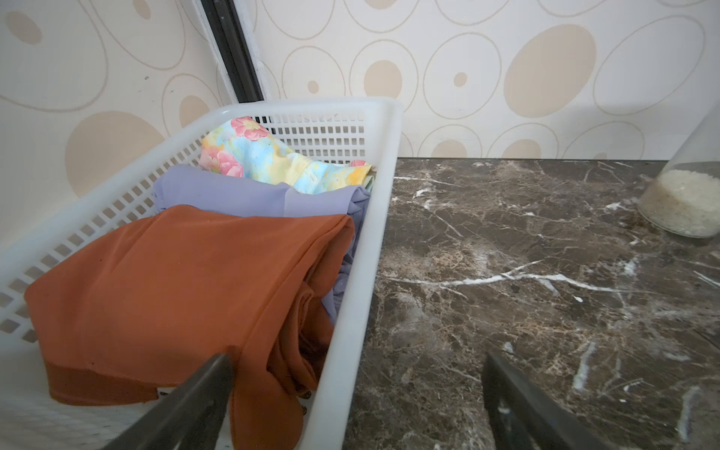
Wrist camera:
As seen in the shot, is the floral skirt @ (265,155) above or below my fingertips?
Above
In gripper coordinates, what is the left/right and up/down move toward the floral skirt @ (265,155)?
10.4 cm left and 2.3 cm up
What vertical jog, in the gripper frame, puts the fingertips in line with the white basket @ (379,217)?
2.0 cm up
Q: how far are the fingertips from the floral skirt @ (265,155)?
Approx. 25.1 cm
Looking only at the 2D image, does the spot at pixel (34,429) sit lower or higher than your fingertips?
Lower
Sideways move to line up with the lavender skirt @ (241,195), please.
10.6 cm left
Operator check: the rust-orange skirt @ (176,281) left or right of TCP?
Left
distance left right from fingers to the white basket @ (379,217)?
1.4 cm right
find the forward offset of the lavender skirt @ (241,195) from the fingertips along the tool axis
Approx. 15.6 cm
